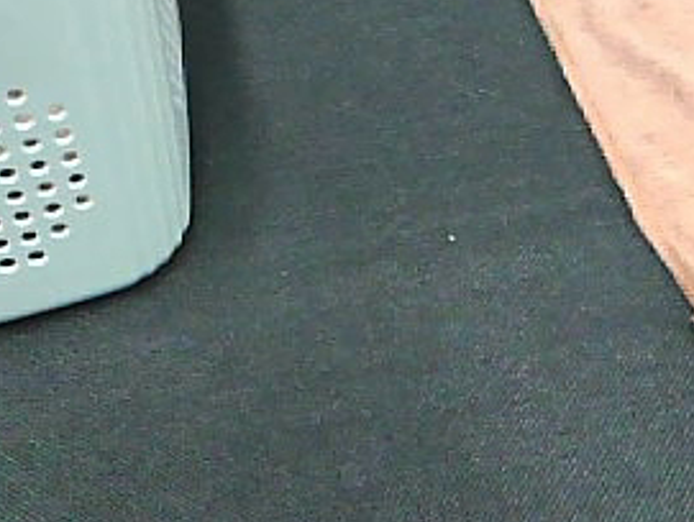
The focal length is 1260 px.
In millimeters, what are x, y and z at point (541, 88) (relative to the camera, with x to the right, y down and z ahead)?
(82, -73, 536)

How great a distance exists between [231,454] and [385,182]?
0.137 meters

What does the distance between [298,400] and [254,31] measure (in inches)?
7.97

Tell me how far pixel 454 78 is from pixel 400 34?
0.037m

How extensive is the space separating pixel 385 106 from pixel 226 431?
17.2 centimetres

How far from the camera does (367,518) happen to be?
399mm

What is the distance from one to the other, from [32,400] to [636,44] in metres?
0.297

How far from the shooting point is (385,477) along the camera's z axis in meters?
0.409

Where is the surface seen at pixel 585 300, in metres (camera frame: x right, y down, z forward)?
(0.086, 0.014, 0.457)

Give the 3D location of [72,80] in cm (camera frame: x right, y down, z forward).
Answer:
(-8.2, -5.4, 38.4)

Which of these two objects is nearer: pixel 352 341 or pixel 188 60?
pixel 352 341

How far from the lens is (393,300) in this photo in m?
0.459

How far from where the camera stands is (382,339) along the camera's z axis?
447 mm

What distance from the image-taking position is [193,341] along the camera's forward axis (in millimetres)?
449

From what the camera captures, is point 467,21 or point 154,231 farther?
point 467,21

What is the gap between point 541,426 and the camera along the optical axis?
0.420 metres

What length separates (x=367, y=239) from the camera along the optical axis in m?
0.480

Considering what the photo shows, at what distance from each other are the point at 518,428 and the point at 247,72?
21.2cm

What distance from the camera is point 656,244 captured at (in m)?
0.473

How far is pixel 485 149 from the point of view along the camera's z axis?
51.2 cm
